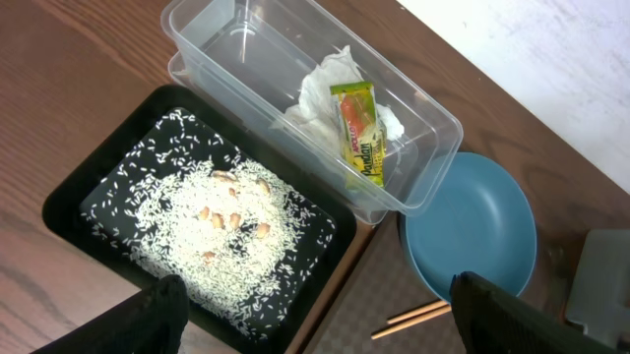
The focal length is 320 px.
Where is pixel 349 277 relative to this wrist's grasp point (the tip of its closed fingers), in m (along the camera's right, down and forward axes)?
(0.041, 0.091, 0.302)

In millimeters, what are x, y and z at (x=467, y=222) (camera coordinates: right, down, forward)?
(216, 65, 461)

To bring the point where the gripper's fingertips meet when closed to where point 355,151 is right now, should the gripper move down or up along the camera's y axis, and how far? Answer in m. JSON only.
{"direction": "up", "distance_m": 0.066}

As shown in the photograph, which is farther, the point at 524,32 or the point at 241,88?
the point at 524,32

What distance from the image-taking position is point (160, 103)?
14.56 inches

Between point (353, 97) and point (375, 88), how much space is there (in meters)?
0.033

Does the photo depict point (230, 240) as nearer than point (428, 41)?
Yes

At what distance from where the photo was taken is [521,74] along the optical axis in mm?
507

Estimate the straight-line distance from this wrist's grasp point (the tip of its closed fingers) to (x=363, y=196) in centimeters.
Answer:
28.0

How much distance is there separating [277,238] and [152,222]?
0.138 meters

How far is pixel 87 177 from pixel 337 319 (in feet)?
1.044

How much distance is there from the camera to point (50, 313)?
308 mm

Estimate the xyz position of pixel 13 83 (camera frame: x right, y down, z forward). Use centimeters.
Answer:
(-32.7, -10.2, 34.0)

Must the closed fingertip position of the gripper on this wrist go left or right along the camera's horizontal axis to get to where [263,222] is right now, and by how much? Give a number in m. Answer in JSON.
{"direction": "left", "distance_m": 0.064}

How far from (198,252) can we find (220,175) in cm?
9.0

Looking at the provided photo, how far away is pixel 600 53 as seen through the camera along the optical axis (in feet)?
1.386

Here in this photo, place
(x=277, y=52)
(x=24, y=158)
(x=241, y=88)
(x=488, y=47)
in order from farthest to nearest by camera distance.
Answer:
(x=488, y=47) → (x=277, y=52) → (x=24, y=158) → (x=241, y=88)

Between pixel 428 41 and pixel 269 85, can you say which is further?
pixel 428 41

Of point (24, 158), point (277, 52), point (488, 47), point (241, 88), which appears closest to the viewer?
point (241, 88)

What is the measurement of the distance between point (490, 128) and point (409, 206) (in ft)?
0.948

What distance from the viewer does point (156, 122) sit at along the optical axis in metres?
0.370

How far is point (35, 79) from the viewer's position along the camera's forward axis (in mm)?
347

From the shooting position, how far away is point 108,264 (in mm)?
318

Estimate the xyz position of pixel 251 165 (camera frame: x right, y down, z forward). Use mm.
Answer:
(-81, -15, 390)

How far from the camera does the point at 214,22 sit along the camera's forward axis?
0.379 metres

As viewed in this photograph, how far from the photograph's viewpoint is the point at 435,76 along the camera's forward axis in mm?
506

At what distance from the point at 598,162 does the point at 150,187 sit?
0.717 meters
